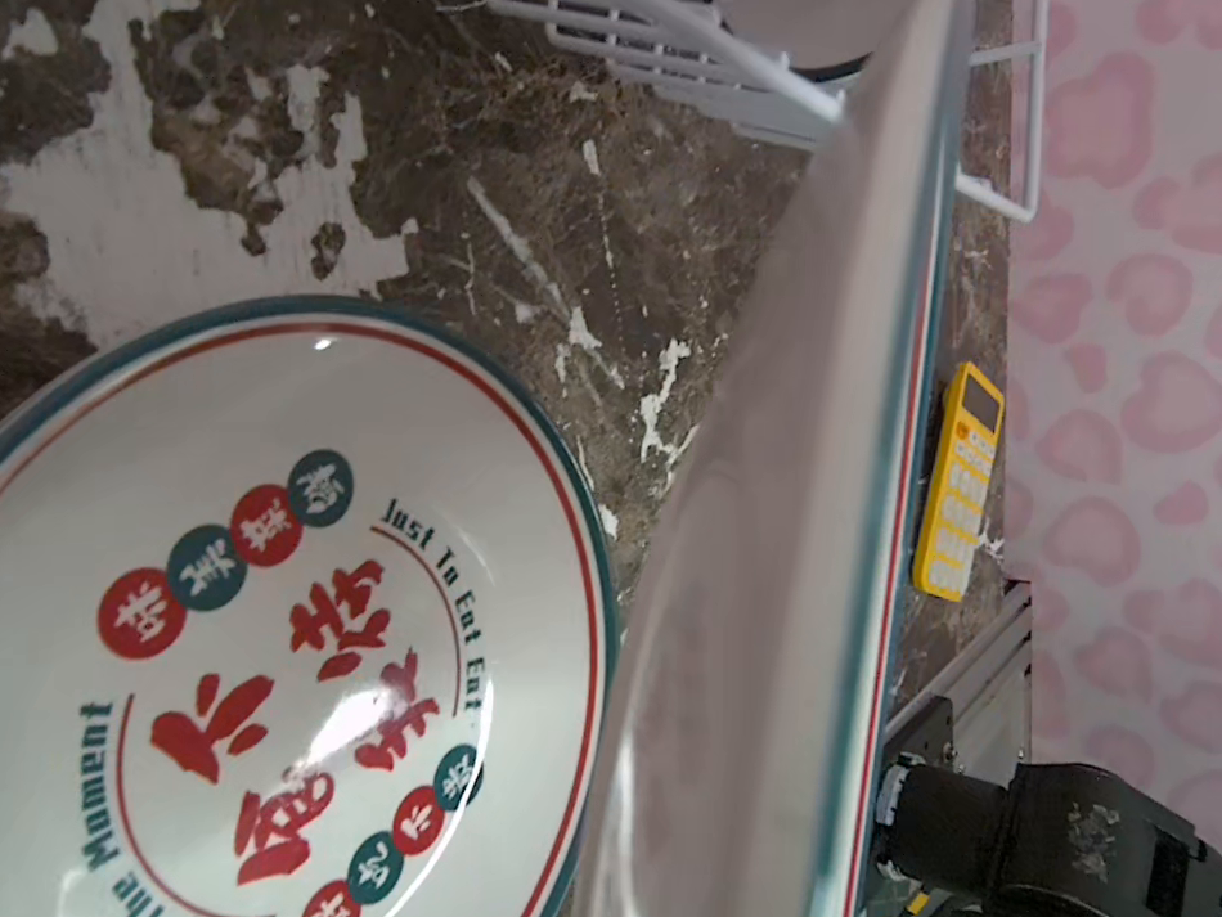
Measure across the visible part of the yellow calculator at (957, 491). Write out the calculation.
Physical size ≈ 14.1 cm
Edge pixels: (937, 595), (981, 373)
Apparent size = sqrt((981 - 937)^2 + (595 - 373)^2) = 226 px
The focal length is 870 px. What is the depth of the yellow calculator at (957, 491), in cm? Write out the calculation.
Distance from the camera = focal length * physical size / apparent size = 870 * 14.1 / 226 = 54.3 cm
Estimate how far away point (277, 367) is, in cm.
19.5
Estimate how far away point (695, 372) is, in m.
0.358
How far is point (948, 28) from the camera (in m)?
0.081
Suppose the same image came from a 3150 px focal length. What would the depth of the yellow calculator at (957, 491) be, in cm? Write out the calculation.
Distance from the camera = focal length * physical size / apparent size = 3150 * 14.1 / 226 = 196.5 cm
